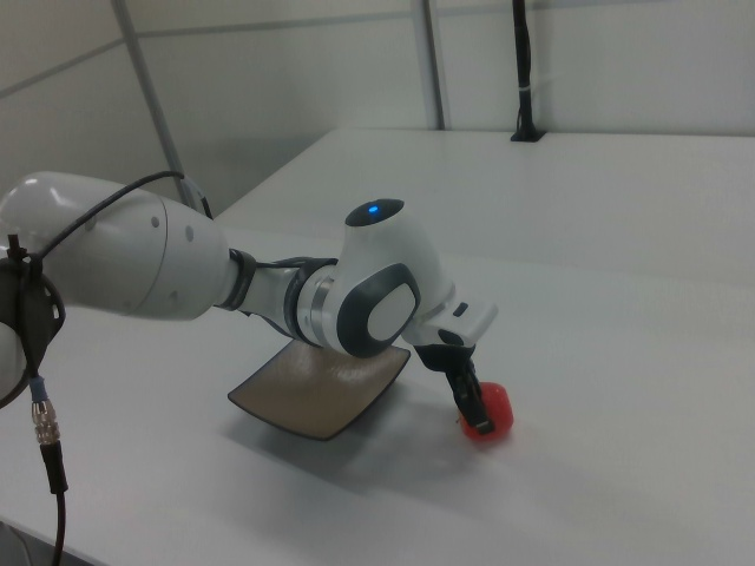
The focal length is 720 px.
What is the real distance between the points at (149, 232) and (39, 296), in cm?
10.2
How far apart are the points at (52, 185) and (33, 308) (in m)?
0.103
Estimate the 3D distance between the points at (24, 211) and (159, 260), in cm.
10.5
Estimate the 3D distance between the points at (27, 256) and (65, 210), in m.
0.044
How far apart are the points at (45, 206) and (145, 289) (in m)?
0.099
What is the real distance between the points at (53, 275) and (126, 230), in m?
0.064
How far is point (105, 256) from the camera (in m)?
0.557
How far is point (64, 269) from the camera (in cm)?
54.4
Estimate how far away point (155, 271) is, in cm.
58.3
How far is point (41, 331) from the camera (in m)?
0.504
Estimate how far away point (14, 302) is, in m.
0.487
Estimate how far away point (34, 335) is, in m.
0.498
